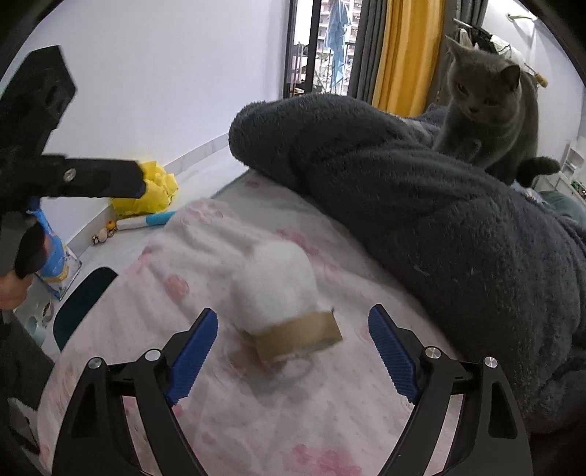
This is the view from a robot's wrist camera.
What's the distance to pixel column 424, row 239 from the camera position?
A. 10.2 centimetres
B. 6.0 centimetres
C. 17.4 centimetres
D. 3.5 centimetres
C.

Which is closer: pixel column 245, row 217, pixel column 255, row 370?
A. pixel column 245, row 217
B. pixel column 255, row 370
B.

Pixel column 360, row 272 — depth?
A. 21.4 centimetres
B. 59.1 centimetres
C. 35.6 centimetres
A.

